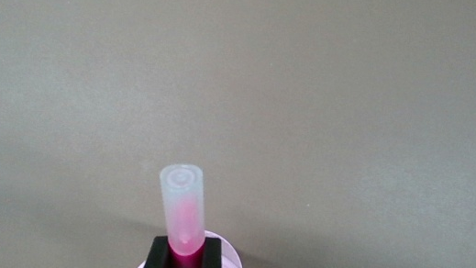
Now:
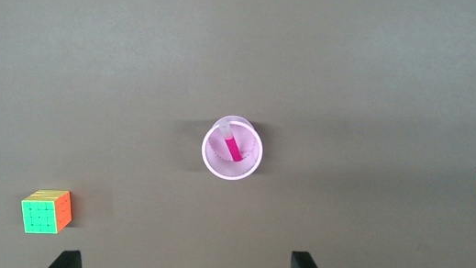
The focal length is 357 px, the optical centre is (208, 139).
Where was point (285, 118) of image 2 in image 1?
[304, 261]
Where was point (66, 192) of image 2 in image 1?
out of view
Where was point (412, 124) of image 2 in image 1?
out of view
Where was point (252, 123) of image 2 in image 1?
[239, 254]
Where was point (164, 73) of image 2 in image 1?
[108, 119]
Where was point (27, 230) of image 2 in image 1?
out of view
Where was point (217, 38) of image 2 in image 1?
[218, 84]
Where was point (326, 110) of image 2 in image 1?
[382, 265]
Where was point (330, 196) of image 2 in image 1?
out of view
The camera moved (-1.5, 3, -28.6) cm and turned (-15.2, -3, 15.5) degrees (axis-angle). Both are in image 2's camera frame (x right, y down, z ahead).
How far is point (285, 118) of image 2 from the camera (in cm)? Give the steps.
In image 1: (304, 261)
Lens distortion: small
Corrected for the turn = (304, 261) rotated by (15.2, 3, -15.5) degrees = (336, 133)
Shift in x = 336 - 285 = 51 px
Pixels from centre = 336 - 208 = 128 px
Depth = (focal length * move right - pixels from centre * move ahead) / shift = (357 * (-1.5) - 128 * (-28.6)) / 51 = (-535.5 - (-3660.8)) / 51 = 3125.3 / 51 = 61.3 cm
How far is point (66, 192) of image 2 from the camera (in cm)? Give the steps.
In image 1: out of view, so can't triangulate
Depth by eye ~ 65.4 cm
